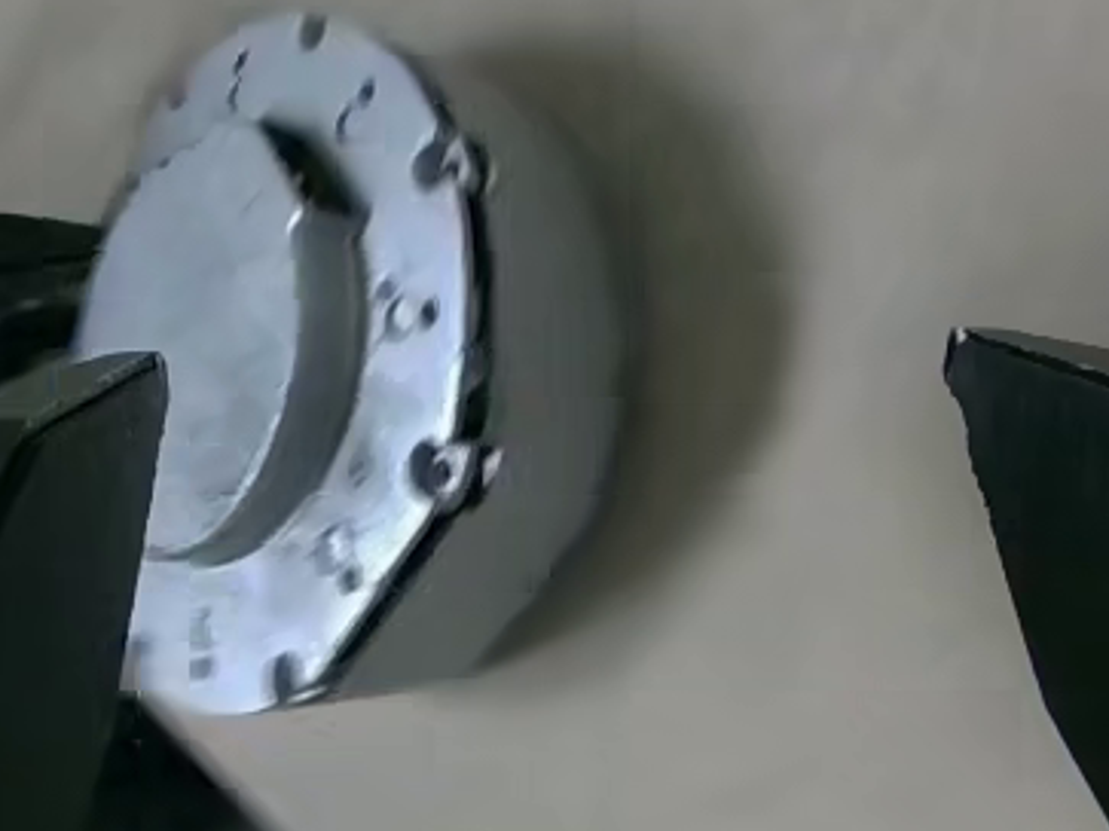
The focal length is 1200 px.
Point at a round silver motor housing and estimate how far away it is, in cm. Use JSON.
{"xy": [355, 248], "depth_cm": 14.8}
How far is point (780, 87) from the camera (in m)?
0.149
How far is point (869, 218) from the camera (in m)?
0.138
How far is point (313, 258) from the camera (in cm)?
14.5
